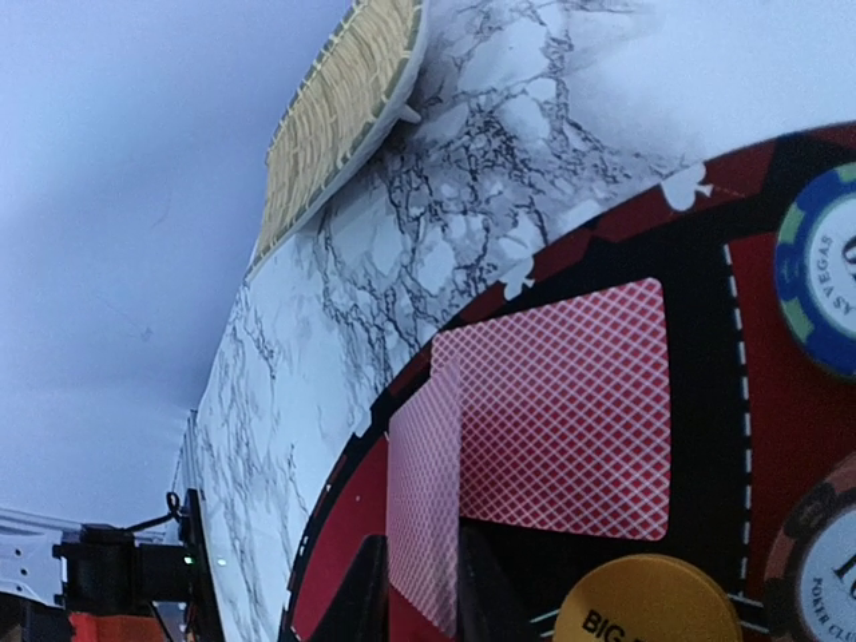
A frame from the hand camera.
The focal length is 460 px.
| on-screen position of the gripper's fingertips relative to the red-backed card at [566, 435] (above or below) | below |
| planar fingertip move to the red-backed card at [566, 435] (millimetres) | right: 38, then up: 9 |
